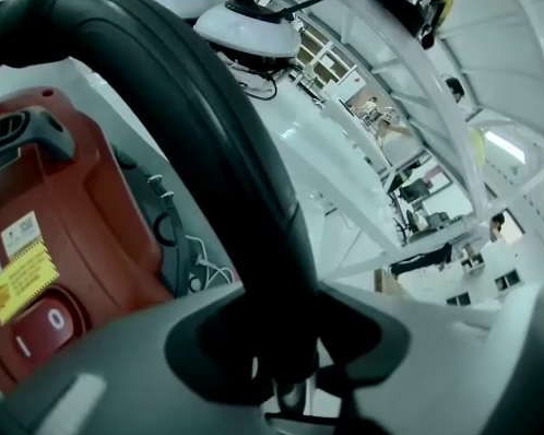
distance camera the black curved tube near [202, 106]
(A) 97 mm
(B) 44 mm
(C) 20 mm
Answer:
B
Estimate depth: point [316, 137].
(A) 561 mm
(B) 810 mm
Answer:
A
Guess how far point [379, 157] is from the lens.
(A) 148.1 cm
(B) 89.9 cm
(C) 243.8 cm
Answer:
B
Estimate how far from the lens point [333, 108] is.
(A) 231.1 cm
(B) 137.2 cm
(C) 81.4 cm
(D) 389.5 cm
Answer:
C
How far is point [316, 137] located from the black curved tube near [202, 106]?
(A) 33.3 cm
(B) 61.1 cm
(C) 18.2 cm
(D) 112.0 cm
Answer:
B
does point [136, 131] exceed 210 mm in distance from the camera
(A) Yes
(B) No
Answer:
A
